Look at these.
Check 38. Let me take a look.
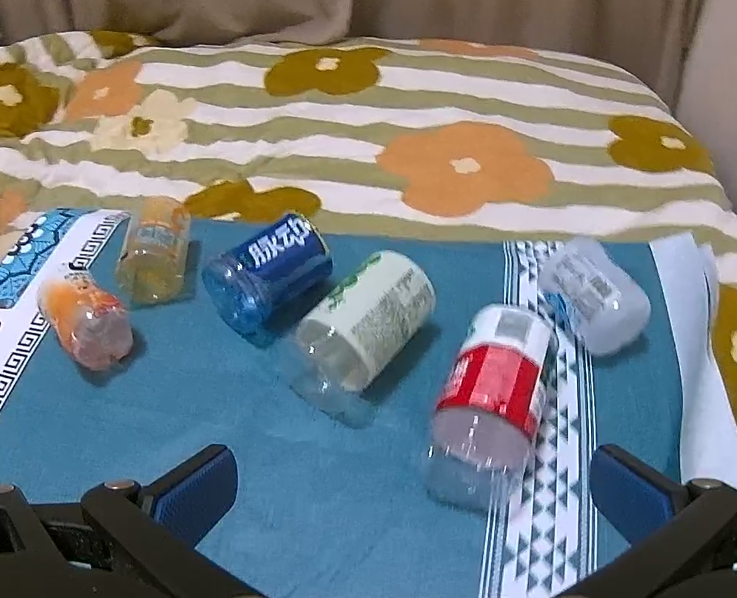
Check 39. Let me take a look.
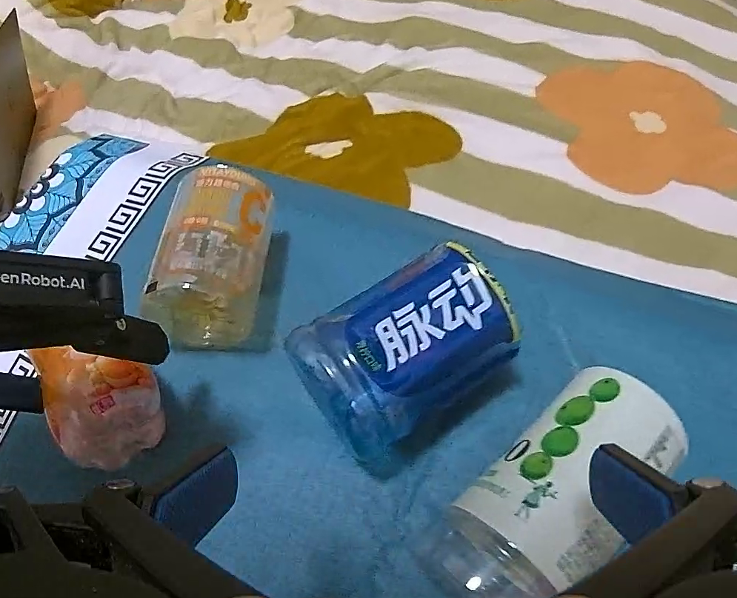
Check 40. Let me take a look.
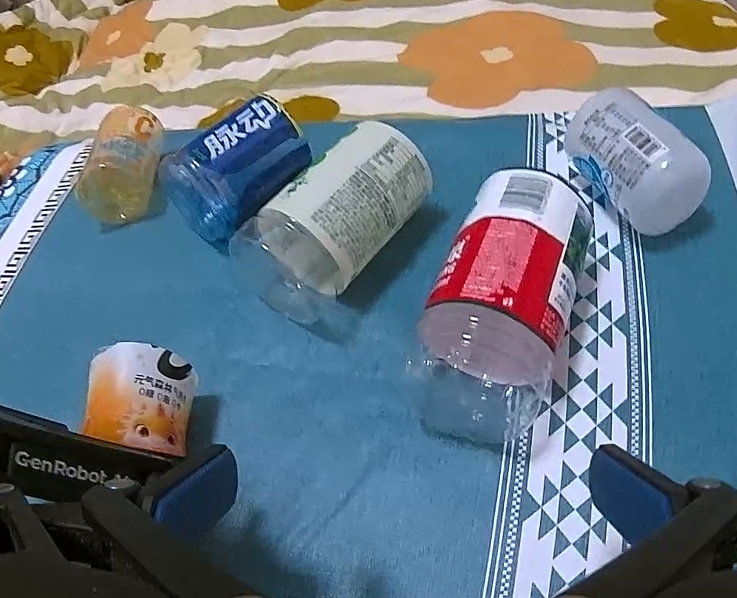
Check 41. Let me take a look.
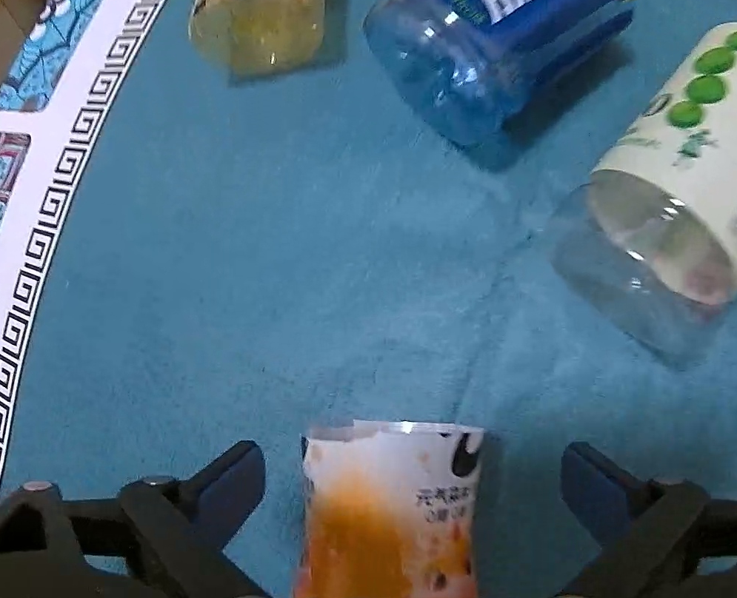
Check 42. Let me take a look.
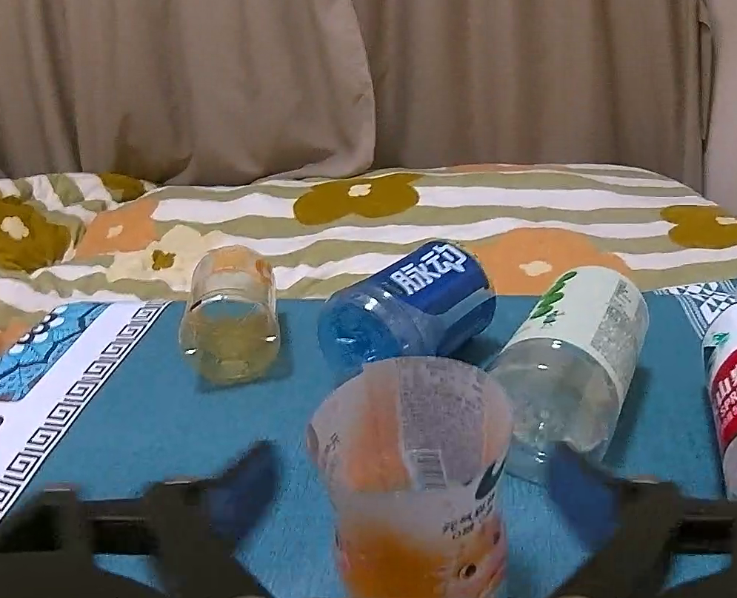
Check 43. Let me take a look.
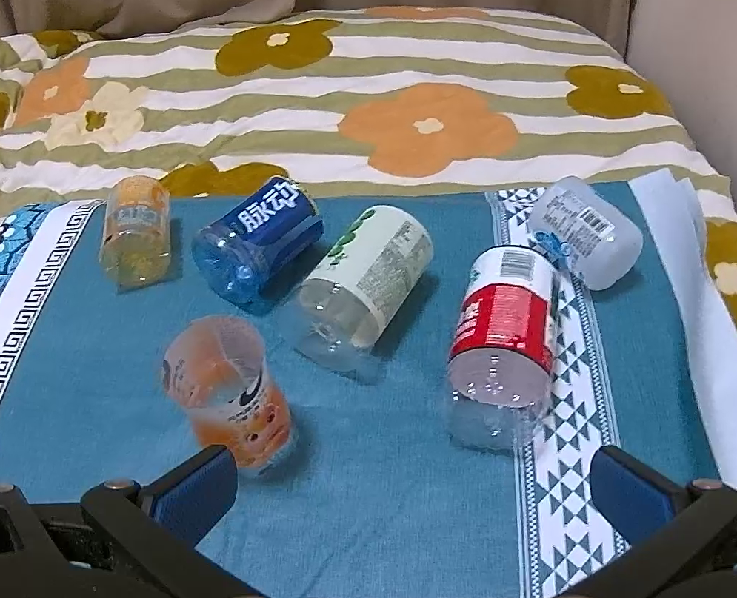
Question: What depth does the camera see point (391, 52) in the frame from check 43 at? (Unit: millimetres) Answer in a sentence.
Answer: Measured from the camera, point (391, 52) in the frame from check 43 is 1053 millimeters away.

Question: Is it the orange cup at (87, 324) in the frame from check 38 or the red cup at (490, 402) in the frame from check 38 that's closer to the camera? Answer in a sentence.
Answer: Out of the orange cup at (87, 324) in the frame from check 38 and the red cup at (490, 402) in the frame from check 38, closest to the camera is the red cup.

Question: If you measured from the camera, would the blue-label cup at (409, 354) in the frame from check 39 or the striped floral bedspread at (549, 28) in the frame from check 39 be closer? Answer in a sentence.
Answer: When the blue-label cup at (409, 354) in the frame from check 39 and the striped floral bedspread at (549, 28) in the frame from check 39 are compared by distance to the camera, the closer is the blue-label cup.

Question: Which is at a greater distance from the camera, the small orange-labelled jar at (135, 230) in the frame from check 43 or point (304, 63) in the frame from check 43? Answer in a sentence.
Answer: Of the two, the small orange-labelled jar at (135, 230) in the frame from check 43 and point (304, 63) in the frame from check 43, the farther is point (304, 63) in the frame from check 43.

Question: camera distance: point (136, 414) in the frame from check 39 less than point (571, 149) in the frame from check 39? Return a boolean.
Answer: true

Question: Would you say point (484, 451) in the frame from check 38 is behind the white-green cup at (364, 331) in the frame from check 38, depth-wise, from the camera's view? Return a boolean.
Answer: false

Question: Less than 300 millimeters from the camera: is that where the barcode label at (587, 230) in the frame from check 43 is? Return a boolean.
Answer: false

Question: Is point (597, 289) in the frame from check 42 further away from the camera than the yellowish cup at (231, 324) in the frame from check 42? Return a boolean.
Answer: false

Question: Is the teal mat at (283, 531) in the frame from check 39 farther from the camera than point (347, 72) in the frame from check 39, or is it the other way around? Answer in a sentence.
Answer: Between the teal mat at (283, 531) in the frame from check 39 and point (347, 72) in the frame from check 39, the one lying at greater depth is point (347, 72) in the frame from check 39.

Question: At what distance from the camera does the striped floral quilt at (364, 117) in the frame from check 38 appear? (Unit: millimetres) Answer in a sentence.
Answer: The scene depth at the striped floral quilt at (364, 117) in the frame from check 38 is 1006 millimeters.

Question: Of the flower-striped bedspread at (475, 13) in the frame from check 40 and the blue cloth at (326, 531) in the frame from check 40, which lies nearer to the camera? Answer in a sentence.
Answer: Between the flower-striped bedspread at (475, 13) in the frame from check 40 and the blue cloth at (326, 531) in the frame from check 40, the one more in the foreground is the blue cloth.

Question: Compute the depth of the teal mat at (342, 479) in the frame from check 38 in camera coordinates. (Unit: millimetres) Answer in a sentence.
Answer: The distance from the camera to the teal mat at (342, 479) in the frame from check 38 is 340 millimeters.

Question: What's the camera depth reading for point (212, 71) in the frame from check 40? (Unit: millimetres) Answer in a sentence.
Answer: Relative to the camera, point (212, 71) in the frame from check 40 sits at a depth of 921 millimeters.

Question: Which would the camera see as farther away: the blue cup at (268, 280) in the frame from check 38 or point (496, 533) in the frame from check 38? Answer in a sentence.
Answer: Comparing how far the blue cup at (268, 280) in the frame from check 38 and point (496, 533) in the frame from check 38 are from the camera, the farther is the blue cup at (268, 280) in the frame from check 38.

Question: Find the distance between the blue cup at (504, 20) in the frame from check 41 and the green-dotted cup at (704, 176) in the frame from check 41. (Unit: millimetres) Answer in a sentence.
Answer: Measured in 3D, the distance from the blue cup at (504, 20) in the frame from check 41 to the green-dotted cup at (704, 176) in the frame from check 41 is 79 millimeters.

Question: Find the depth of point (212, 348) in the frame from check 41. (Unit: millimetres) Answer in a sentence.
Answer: The range from the camera to point (212, 348) in the frame from check 41 is 229 millimeters.

